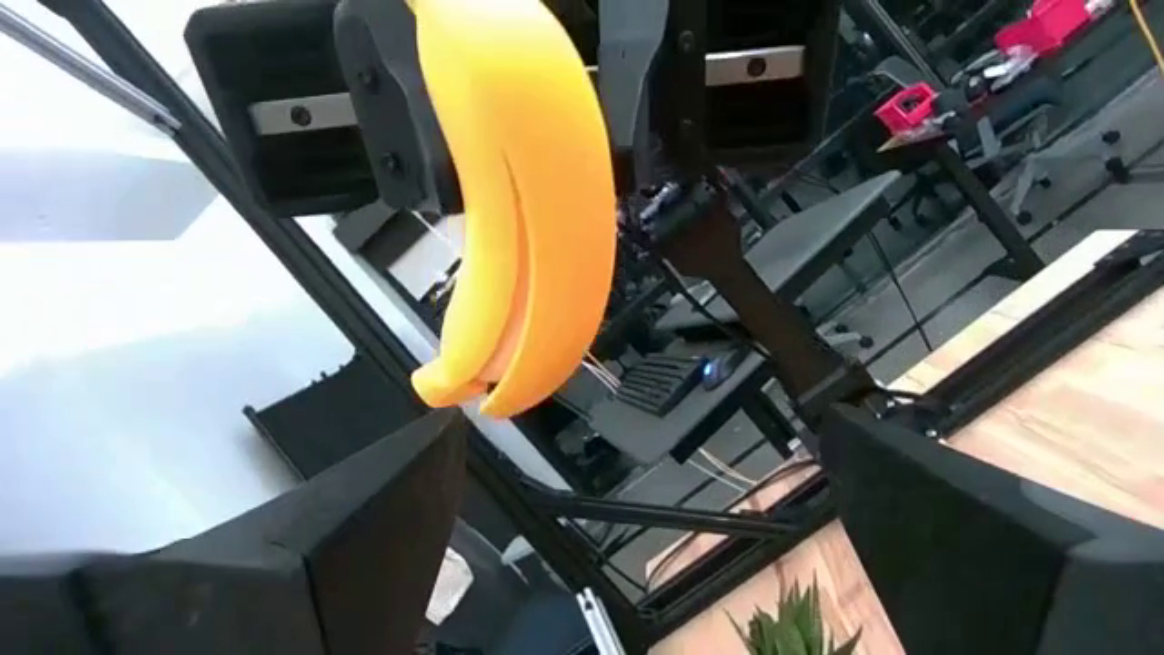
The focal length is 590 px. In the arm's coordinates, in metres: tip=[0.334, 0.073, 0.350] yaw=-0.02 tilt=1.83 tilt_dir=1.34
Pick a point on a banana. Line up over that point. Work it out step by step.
Banana: pixel (506, 80)
Going straight down, the gripper lands at: (650, 428)
Gap right in the image: about 0.017 m, after correcting for the viewing angle (in raw pixels, the point is left of the landing spot)
Gap up in the image: about -0.025 m, after correcting for the viewing angle (in raw pixels, the point is above the landing spot)
Image right, in the arm's axes = (cos(yaw), sin(yaw)) = (cos(-0.02), sin(-0.02)) = (1.000, -0.020)
Image up, in the arm's axes = (-sin(yaw), cos(yaw)) = (0.020, 1.000)
Move = gap right * image right + gap up * image up = 0.017 * (1.000, -0.020) + (-0.025) * (0.020, 1.000) = (0.017, -0.025) m
New position = tip + move = (0.334, 0.073) + (0.017, -0.025) = (0.351, 0.048) m
Length of the move = sqrt(0.017^2 + (-0.025)^2) = 0.030 m
Lined up to begin with (within 0.02 m)? 0.030 >= 0.02, so no
